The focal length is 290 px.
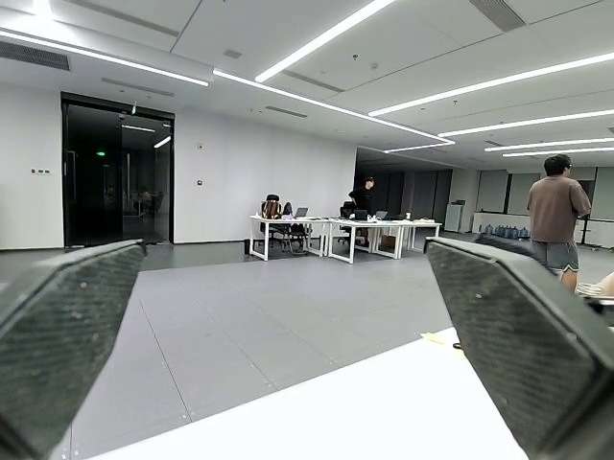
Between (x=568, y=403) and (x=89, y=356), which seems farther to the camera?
(x=89, y=356)

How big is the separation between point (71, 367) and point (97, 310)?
1.4 centimetres

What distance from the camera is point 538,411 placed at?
54 millimetres

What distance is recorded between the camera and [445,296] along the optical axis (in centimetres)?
8.6

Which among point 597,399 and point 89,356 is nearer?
point 597,399

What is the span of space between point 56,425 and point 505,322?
3.76 inches

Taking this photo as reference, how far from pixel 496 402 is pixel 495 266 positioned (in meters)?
0.031

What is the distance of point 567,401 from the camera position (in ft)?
0.158

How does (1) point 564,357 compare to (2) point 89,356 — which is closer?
(1) point 564,357

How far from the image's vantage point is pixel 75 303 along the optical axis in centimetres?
6.4

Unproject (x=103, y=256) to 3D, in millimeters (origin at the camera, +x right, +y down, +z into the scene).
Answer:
(-51, 4, 75)

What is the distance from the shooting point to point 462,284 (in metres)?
0.076

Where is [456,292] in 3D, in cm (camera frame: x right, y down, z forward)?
(4.2, 1.4, 8.0)

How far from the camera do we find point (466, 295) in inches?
2.96

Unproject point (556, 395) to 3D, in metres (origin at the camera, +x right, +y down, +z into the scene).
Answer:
(0.044, 0.027, 0.050)

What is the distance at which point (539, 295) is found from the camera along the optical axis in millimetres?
55

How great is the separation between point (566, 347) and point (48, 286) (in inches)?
3.77

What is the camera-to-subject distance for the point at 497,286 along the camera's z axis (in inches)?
2.51

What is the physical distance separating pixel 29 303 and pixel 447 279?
0.320 feet

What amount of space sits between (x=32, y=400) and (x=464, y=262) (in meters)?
0.097

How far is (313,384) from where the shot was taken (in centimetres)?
59.4
